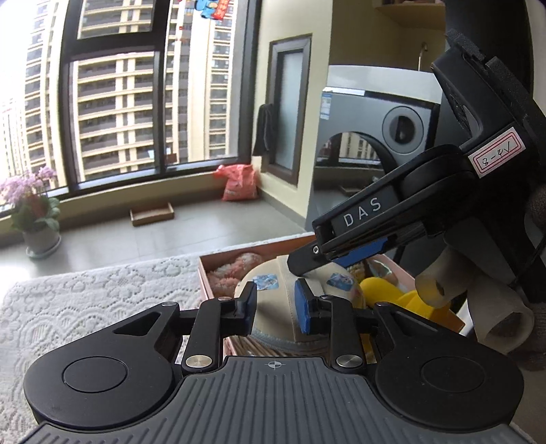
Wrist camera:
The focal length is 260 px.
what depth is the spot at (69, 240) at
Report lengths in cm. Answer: Around 123.6 cm
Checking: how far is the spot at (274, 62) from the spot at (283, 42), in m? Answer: Around 0.171 m
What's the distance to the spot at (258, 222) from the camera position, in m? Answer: Around 1.643 m
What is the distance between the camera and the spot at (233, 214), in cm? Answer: Around 172.1 cm
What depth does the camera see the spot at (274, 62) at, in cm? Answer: Around 150.7 cm
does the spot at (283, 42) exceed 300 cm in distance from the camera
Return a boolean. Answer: False
